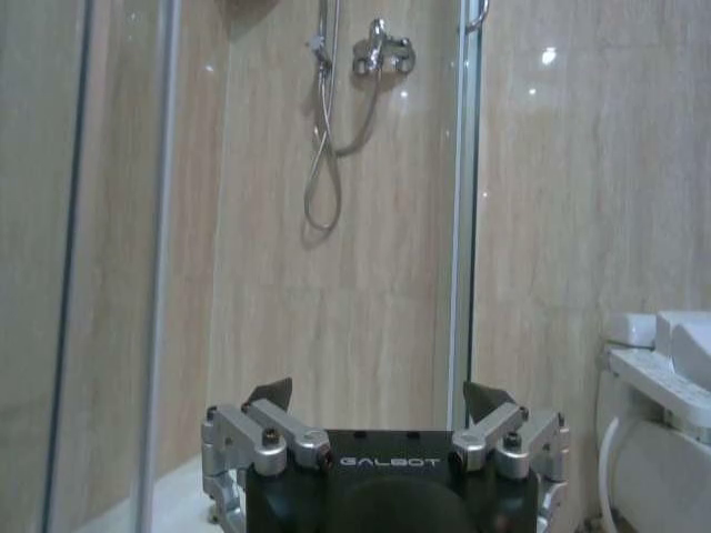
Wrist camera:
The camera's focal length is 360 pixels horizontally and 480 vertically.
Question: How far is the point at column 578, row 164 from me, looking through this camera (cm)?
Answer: 104.8 centimetres

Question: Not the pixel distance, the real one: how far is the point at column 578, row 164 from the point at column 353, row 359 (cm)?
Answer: 78.9 centimetres

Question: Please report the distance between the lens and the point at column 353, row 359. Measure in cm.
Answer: 109.2 centimetres

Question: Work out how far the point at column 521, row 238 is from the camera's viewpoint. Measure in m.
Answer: 1.057 metres

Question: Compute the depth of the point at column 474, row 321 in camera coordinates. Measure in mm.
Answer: 1057 millimetres

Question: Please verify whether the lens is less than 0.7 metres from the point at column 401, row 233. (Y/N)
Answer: N

